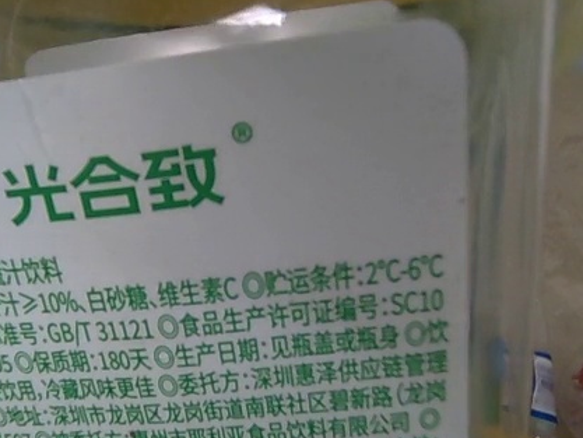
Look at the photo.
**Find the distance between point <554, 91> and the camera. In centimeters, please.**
55.3 cm.

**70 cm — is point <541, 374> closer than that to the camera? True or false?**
true

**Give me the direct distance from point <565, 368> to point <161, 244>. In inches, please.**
Just about 15.5 in.

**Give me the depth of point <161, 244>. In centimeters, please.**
Estimated at 4.8 cm.

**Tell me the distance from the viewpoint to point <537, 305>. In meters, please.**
0.404 m or so.

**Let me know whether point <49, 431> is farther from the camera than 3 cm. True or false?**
true

